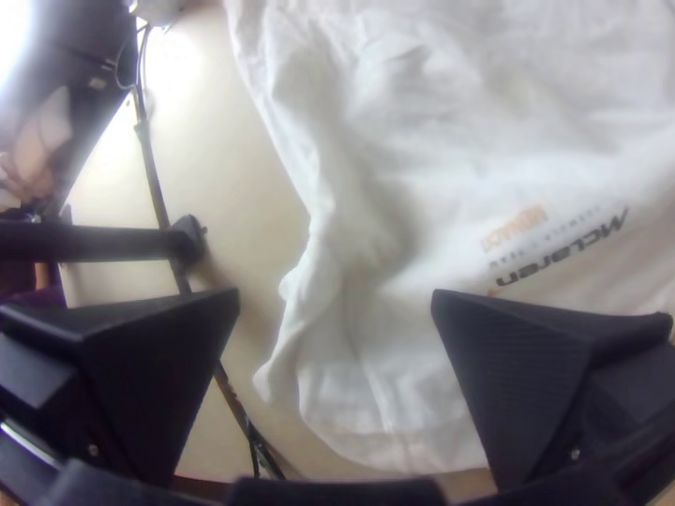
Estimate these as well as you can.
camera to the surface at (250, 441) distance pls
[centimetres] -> 25.8 cm or so.
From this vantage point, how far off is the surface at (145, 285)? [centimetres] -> About 31.8 cm from the camera.
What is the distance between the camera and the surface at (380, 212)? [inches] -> I'd estimate 6.8 in.
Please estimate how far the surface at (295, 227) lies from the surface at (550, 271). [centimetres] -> It's about 17.0 cm.
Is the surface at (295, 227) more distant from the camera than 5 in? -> yes
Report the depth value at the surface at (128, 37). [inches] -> Somewhere near 12.9 in.
